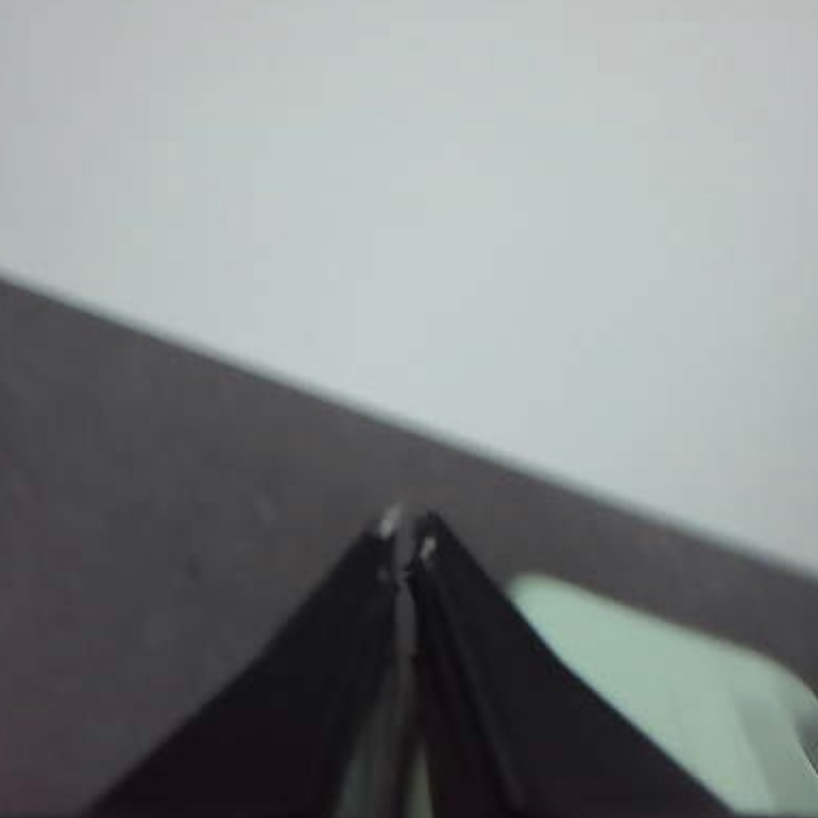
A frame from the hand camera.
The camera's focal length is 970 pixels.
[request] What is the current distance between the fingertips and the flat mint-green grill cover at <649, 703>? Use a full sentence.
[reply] From the end effector fingertips to the flat mint-green grill cover at <649, 703> it is 335 mm.
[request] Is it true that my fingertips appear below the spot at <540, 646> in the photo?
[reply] No.
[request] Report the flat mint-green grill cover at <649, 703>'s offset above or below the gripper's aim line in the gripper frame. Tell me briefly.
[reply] Shift 227 mm down.
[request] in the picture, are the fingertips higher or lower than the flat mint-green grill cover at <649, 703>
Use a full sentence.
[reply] The fingertips are higher in the picture.
